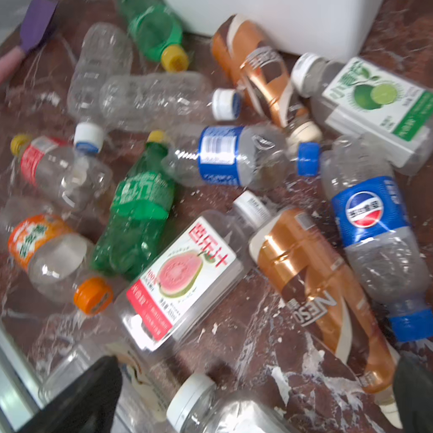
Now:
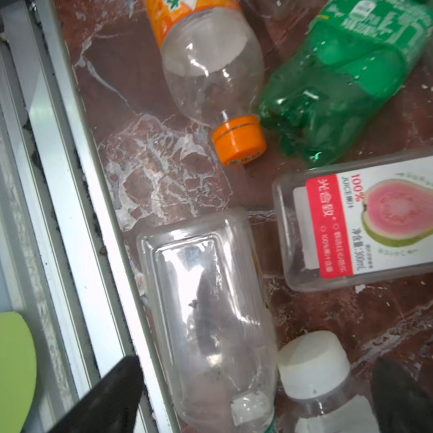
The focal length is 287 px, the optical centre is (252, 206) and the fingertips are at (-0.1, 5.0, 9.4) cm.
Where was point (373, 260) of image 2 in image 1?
[178, 309]
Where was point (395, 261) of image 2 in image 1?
[189, 301]
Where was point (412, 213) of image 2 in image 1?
[183, 270]
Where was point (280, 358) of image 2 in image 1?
[165, 411]
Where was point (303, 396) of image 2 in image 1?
[181, 425]
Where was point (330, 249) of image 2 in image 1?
[153, 320]
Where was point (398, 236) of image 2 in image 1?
[183, 287]
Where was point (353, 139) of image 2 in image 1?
[155, 247]
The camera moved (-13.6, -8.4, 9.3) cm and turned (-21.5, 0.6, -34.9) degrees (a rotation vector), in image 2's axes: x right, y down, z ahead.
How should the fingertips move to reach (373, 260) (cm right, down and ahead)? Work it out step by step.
Match in image 1: (178, 309)
Lens distortion: small
Without the rotation = (178, 309) rotated by (21.5, -0.6, 34.9) degrees = (164, 144)
Disparity in x = 164 − 373 = -209 px
Pixels from centre = 164 − 252 = -88 px
Depth = (focal length × move right − pixels from centre × move ahead) ÷ disparity = (287 × (-13.6) − (-88) × 9.3) ÷ (-209) = (-3903.2 − (-818.4)) ÷ (-209) = -3084.8 ÷ (-209) = 14.8 cm
Right of the camera ≈ 6.2 cm
Down from the camera ≈ 2.6 cm
From the fingertips = (right, down, depth) − fingertips = (6.2, 2.6, 14.8) − (-0.1, 5.0, 9.4) = (6.3, -2.4, 5.4) cm
If I closed now, would that point be between the fingertips? no
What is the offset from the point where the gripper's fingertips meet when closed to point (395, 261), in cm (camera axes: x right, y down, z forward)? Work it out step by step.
Match in image 1: (189, 301)
Lens distortion: small
Without the rotation = (189, 301) rotated by (21.5, -0.6, 34.9) degrees = (177, 144)
Disparity in x = 177 − 395 = -218 px
Pixels from centre = 177 − 252 = -75 px
Depth = (focal length × move right − pixels from centre × move ahead) ÷ disparity = (287 × (-13.6) − (-75) × 9.3) ÷ (-218) = (-3903.2 − (-697.5)) ÷ (-218) = -3205.7 ÷ (-218) = 14.7 cm
Right of the camera = (x − centre x) × depth ÷ focal length = (395 − 252) × 14.7 ÷ 287 = 7.3 cm
Down from the camera = (y − centre y) × depth ÷ focal length = (261 − 206) × 14.7 ÷ 287 = 2.8 cm
From the fingertips = (right, down, depth) − fingertips = (7.3, 2.8, 14.7) − (-0.1, 5.0, 9.4) = (7.4, -2.2, 5.3) cm
If I closed now, would that point be between the fingertips? no
